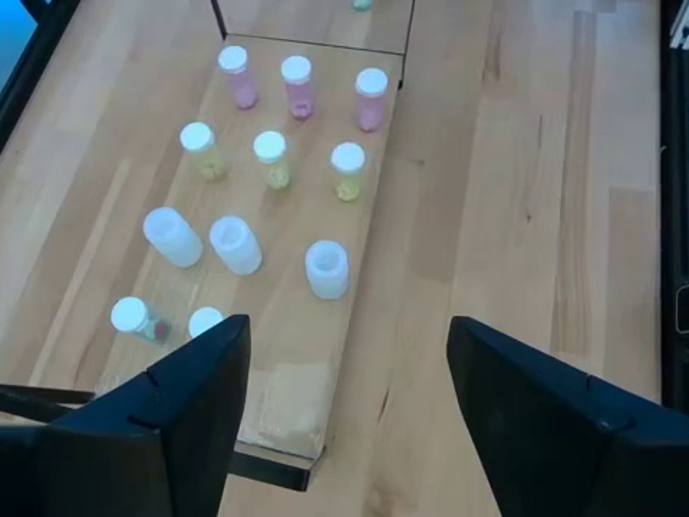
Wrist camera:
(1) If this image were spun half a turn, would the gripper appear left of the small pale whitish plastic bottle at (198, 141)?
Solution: Yes.
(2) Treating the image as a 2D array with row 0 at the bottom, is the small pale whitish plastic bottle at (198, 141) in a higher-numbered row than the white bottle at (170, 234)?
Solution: Yes.
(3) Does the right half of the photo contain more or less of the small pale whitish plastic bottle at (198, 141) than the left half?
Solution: Less.
